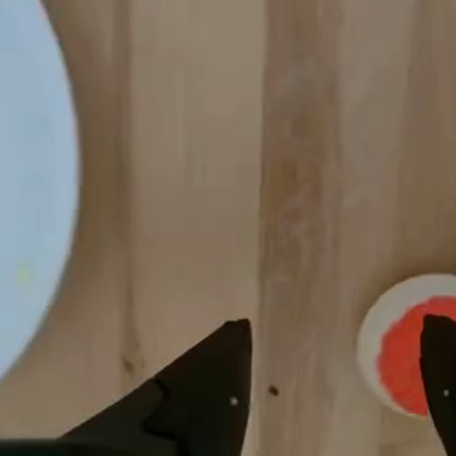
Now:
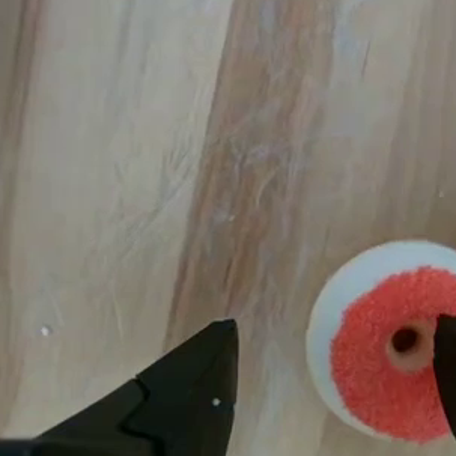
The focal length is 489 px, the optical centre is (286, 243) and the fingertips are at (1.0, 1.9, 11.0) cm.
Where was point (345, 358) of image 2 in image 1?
[388, 367]
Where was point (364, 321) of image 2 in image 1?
[398, 340]
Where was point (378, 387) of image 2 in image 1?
[415, 385]
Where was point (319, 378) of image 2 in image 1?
[371, 382]
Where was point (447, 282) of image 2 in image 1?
[451, 306]
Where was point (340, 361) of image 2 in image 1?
[385, 370]
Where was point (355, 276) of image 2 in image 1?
[386, 307]
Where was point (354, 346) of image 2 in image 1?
[393, 358]
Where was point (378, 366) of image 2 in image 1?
[413, 370]
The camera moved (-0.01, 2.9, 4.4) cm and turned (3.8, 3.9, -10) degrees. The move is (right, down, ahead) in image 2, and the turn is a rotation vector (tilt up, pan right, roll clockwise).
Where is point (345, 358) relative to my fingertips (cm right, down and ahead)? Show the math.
Same point in image 1: (388, 367)
Lens distortion: small
Without the rotation = (388, 367) rotated by (-3.8, -3.9, 10) degrees = (330, 414)
Shift in y = 414 - 358 = 56 px
Pixels from centre = 414 - 243 = 171 px
Depth = (focal length * move down - pixels from centre * move ahead) / shift = (489 * 2.9 - 171 * 4.4) / 56 = (1418.1 - 752.4) / 56 = 665.7 / 56 = 11.9 cm
Right of the camera = (x - centre x) * depth / focal length = (345 - 286) * 11.9 / 489 = 1.4 cm
Down from the camera = (y - centre y) * depth / focal length = (358 - 243) * 11.9 / 489 = 2.8 cm
From the fingertips = (right, down, depth) - fingertips = (1.4, 2.8, 11.9) - (1.0, 1.9, 11.0) = (0.4, 0.9, 0.9) cm
Between the fingers? maybe
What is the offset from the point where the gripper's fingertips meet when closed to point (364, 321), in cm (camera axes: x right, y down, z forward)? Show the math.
Same point in image 1: (398, 340)
Lens distortion: small
Without the rotation = (398, 340) rotated by (-3.8, -3.9, 10) degrees = (344, 388)
Shift in y = 388 - 321 = 67 px
Pixels from centre = 388 - 243 = 145 px
Depth = (focal length * move down - pixels from centre * move ahead) / shift = (489 * 2.9 - 145 * 4.4) / 67 = (1418.1 - 638) / 67 = 780.1 / 67 = 11.6 cm
Right of the camera = (x - centre x) * depth / focal length = (364 - 286) * 11.6 / 489 = 1.9 cm
Down from the camera = (y - centre y) * depth / focal length = (321 - 243) * 11.6 / 489 = 1.9 cm
From the fingertips = (right, down, depth) - fingertips = (1.9, 1.9, 11.6) - (1.0, 1.9, 11.0) = (0.9, 0.0, 0.6) cm
Between the fingers? maybe
